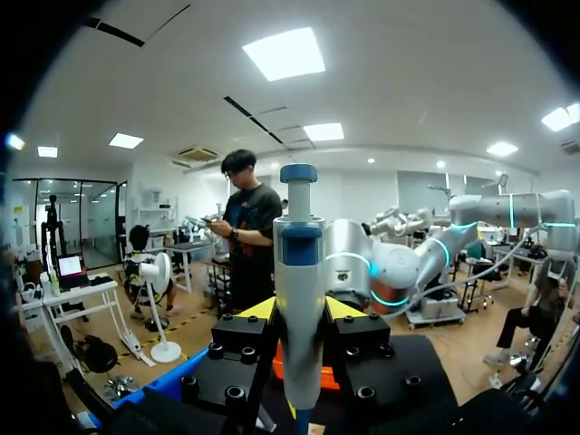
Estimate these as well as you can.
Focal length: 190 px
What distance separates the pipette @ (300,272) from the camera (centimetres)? 9.1cm
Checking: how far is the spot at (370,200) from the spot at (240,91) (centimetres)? 417.9cm
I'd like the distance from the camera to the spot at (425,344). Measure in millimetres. 501mm
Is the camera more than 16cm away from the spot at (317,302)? No
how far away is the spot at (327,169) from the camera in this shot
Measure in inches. 204.0in
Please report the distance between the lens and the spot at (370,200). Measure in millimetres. 4888mm
